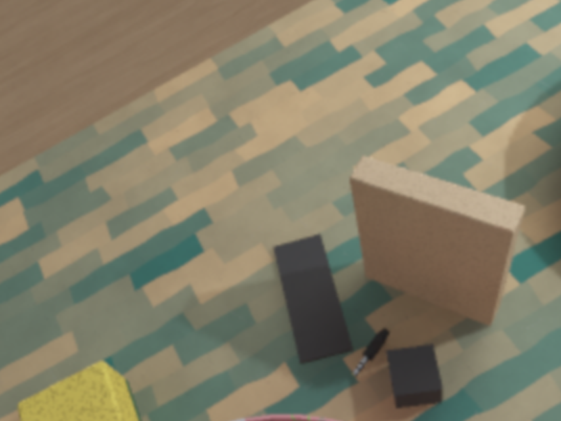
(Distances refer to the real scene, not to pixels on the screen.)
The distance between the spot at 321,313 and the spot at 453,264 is 99 mm.
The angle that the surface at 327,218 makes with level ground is 0°.
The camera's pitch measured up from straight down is 35°.
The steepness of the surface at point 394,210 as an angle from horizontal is 90°.
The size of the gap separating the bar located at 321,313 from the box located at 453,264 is 21 mm.
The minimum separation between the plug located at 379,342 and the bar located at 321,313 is 7 mm.
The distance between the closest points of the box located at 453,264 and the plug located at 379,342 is 29 mm.
